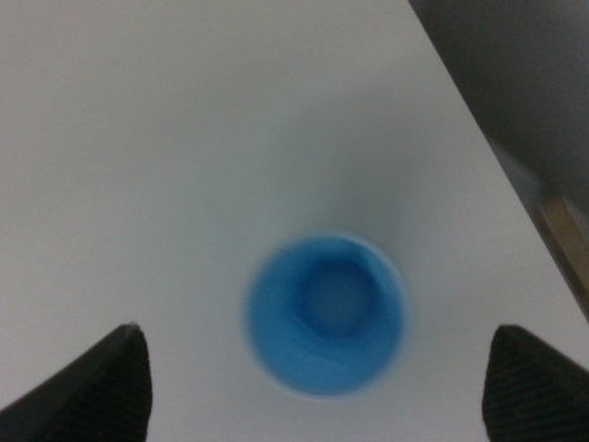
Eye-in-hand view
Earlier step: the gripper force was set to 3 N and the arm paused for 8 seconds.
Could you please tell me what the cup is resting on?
The cup is on a pale, flat surface.
please estimate depth for pixel (211, 335)
Measure in cm. Leave out the unit.
31
How far back from the lens is the cup at (327, 313), in cm? Leave out the unit.
30
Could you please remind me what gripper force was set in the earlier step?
The gripper force was set to 3 N.
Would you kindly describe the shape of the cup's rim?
The cup's rim is round.
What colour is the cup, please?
The cup is blue.
From the camera's point of view, how much farther is pixel (44, 28) than pixel (554, 414), in cm? Leave out the unit.
25
